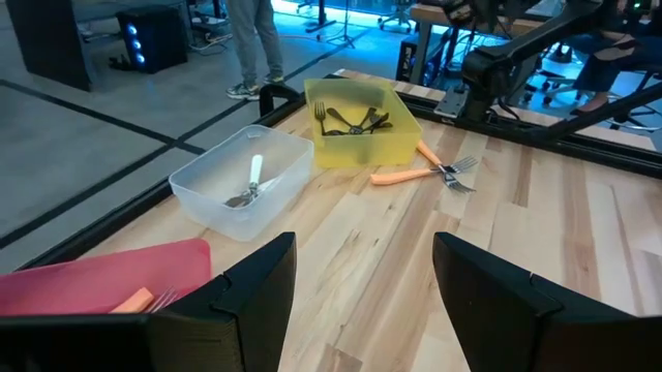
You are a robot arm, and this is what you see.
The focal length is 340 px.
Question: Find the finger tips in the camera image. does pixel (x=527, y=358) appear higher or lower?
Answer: lower

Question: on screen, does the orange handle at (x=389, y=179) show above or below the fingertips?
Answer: above

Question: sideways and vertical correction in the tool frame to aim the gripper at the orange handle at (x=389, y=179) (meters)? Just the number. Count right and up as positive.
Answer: +0.078, -0.116

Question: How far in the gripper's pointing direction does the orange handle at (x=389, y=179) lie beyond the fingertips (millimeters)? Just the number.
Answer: 422

